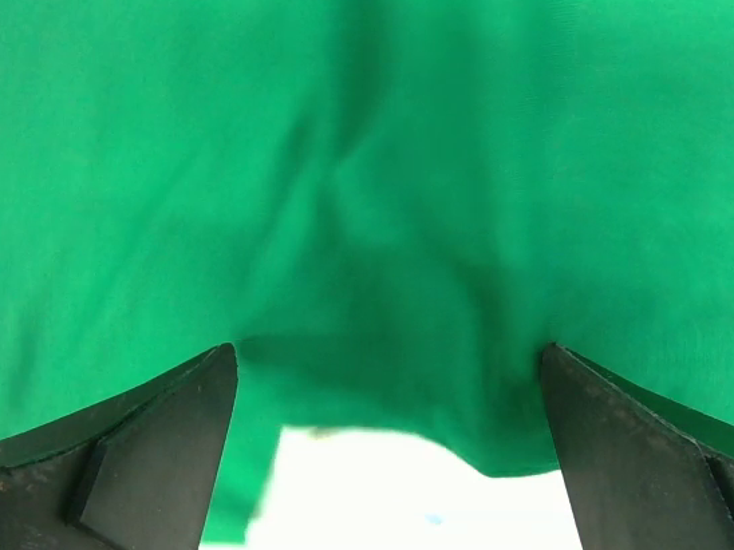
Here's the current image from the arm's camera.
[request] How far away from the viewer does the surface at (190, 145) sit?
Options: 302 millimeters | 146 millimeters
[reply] 146 millimeters
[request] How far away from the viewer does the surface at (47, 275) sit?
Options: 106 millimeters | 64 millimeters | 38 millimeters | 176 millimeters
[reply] 176 millimeters
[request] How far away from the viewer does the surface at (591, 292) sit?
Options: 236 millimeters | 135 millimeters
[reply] 135 millimeters
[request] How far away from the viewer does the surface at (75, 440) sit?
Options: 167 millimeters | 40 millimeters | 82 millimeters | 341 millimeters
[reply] 82 millimeters
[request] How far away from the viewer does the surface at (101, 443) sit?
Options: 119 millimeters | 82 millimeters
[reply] 82 millimeters
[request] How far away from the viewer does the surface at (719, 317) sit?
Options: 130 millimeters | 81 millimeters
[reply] 130 millimeters
